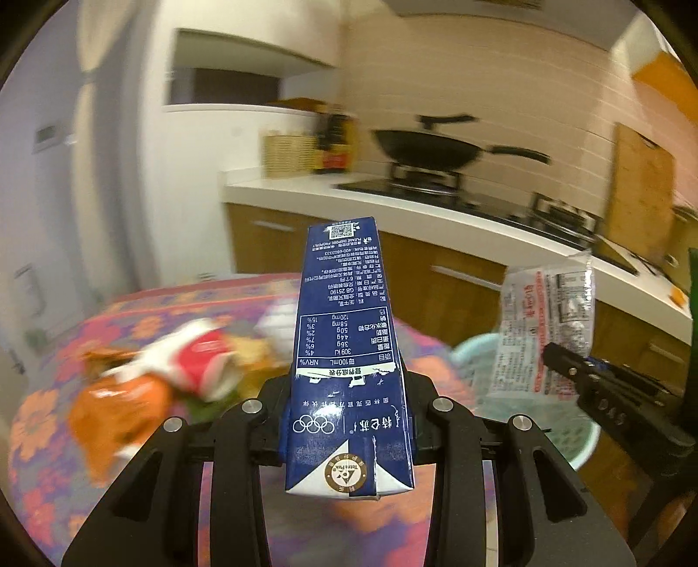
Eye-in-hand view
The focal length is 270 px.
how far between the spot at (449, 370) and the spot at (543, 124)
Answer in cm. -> I get 93.4 centimetres.
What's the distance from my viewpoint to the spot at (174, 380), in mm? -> 182 millimetres or so.
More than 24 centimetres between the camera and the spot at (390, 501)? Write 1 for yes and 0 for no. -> 0
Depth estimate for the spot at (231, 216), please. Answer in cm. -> Roughly 73.3 centimetres from the viewpoint.
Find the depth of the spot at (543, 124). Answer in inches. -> Looks like 24.2 inches.
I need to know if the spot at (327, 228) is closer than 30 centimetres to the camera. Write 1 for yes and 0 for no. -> 1
